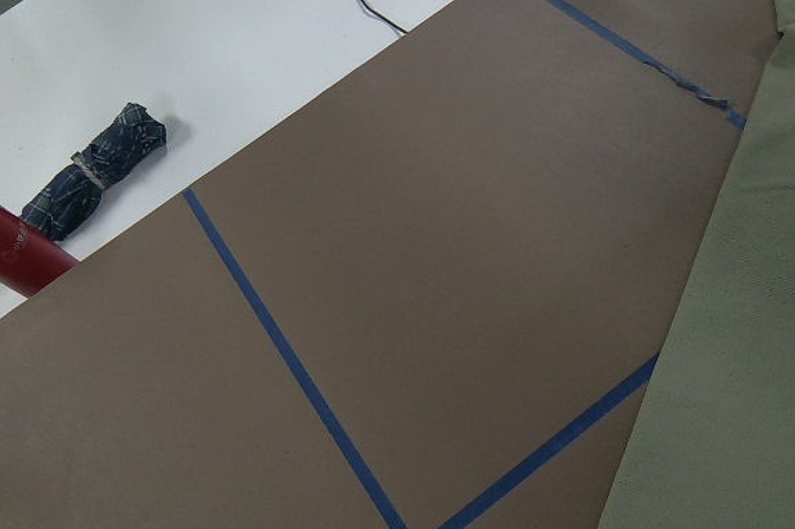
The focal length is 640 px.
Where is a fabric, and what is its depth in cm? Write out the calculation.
Location: (68, 200)
Edges: (75, 154), (107, 186)
Size in the image = sqrt((107 - 75)^2 + (186 - 154)^2) = 45 px
Physical size ≈ 5.2 cm
Depth = focal length * physical size / size in the image = 640 * 5.2 / 45 = 74.0 cm
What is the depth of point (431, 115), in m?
0.598
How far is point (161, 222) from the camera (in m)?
0.616
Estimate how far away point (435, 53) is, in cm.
63.3
